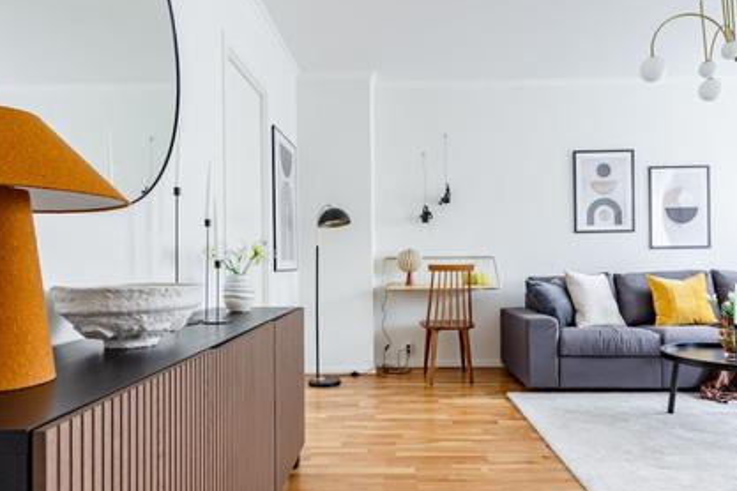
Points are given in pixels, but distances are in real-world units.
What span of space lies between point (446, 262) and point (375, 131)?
1.32 metres

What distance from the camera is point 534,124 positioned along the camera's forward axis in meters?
4.90

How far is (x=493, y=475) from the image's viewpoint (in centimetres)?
235

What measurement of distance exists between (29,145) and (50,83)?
23.0 inches

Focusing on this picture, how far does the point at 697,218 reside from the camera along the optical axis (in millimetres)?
4749

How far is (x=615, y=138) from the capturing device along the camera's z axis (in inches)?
191

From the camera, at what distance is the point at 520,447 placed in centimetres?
270

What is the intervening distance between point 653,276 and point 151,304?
4.14 m

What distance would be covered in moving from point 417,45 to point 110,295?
133 inches

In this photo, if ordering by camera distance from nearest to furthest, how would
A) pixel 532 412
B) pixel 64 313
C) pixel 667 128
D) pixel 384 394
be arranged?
pixel 64 313 → pixel 532 412 → pixel 384 394 → pixel 667 128

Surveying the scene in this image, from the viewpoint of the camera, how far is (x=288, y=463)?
2140 mm

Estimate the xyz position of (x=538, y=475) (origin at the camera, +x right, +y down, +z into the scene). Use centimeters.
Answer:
(73, 99, 234)

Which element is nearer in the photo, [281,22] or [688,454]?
[688,454]

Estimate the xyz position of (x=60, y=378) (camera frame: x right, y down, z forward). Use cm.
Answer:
(-53, 23, 100)

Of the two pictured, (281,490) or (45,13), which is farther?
(281,490)

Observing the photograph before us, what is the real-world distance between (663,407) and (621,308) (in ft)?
3.77

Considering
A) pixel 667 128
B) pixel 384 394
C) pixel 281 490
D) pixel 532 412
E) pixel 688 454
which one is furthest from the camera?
pixel 667 128

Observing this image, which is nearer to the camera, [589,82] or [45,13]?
[45,13]

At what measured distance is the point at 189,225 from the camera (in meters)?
2.27

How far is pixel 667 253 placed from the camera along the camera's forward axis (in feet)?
15.6

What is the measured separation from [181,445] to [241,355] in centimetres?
44

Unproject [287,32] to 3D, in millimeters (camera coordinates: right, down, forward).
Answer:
(-548, -1461, 3918)

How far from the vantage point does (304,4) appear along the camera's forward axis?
3.47m
